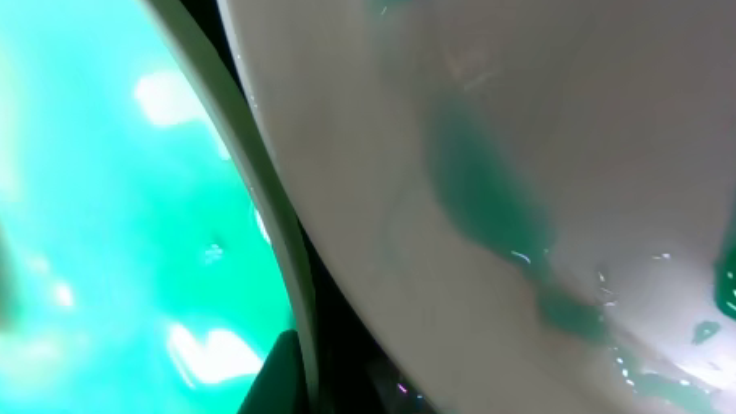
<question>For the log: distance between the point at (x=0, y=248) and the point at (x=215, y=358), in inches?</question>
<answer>Around 2.3 inches.</answer>
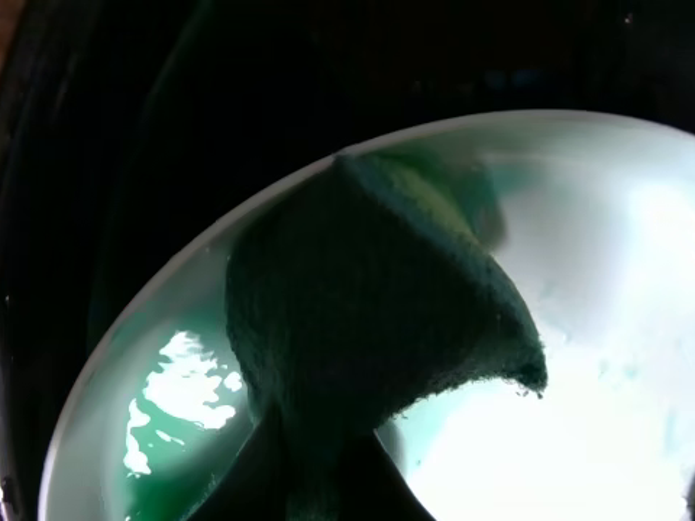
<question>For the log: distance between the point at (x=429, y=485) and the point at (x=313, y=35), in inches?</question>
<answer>Around 4.7 inches.</answer>
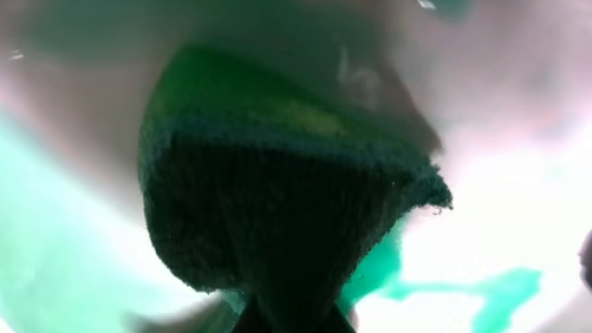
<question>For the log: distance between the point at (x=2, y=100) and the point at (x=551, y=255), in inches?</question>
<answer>Around 5.8 inches.</answer>
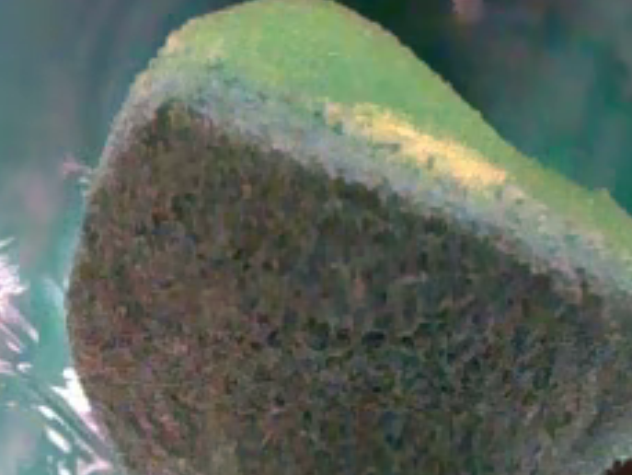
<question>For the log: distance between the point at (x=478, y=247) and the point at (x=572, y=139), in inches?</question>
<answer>Around 3.3 inches.</answer>
